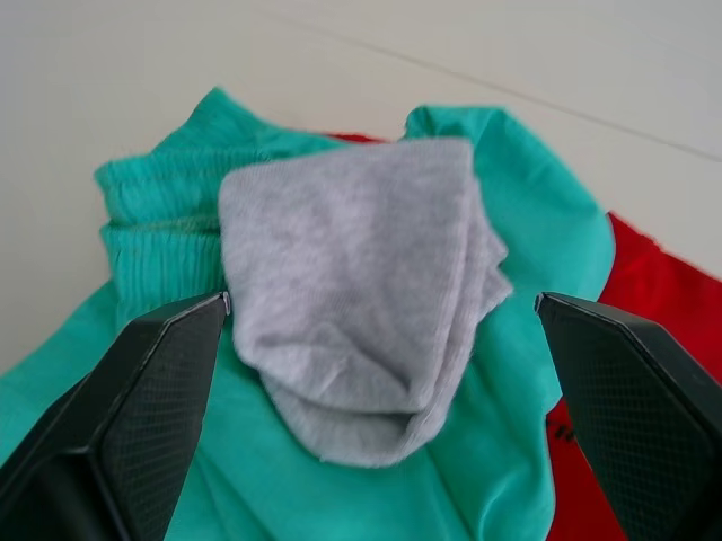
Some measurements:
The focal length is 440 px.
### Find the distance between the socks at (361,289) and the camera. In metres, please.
About 0.14 m

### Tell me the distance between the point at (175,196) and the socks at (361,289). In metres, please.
About 0.08 m

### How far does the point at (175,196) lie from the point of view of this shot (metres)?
About 0.16 m

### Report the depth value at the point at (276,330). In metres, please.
About 0.13 m

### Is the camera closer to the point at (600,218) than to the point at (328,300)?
No

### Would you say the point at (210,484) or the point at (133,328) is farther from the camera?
The point at (210,484)

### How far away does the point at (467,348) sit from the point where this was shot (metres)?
About 0.14 m

